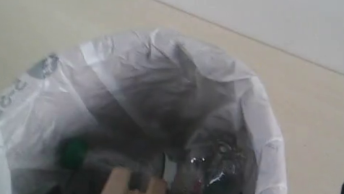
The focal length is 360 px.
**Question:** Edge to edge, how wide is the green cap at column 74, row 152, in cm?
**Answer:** 2.9 centimetres wide.

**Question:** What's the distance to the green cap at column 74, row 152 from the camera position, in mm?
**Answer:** 380 millimetres.

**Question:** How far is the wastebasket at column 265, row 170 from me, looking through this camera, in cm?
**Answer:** I'd say 24.2 centimetres.

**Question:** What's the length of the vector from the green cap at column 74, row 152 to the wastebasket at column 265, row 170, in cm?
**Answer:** Estimated: 22.6 centimetres.

